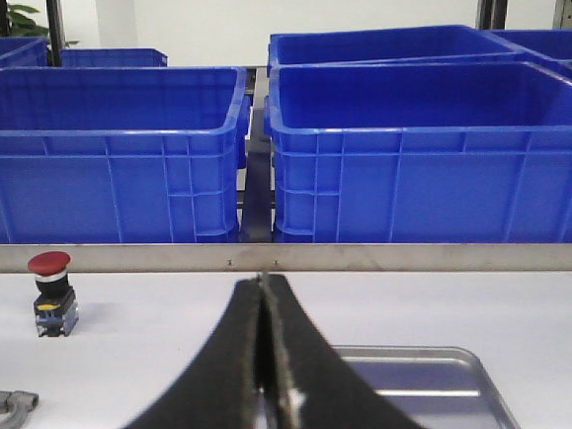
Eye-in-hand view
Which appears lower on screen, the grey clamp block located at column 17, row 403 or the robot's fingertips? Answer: the grey clamp block located at column 17, row 403
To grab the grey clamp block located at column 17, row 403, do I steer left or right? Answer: left
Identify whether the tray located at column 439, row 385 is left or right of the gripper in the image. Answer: right
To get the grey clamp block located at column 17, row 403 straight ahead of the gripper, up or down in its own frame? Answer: down
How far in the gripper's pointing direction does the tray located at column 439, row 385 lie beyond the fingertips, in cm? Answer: 21.7 centimeters
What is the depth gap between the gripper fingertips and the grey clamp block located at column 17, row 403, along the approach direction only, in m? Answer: 0.195 meters
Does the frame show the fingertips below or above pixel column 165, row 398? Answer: above
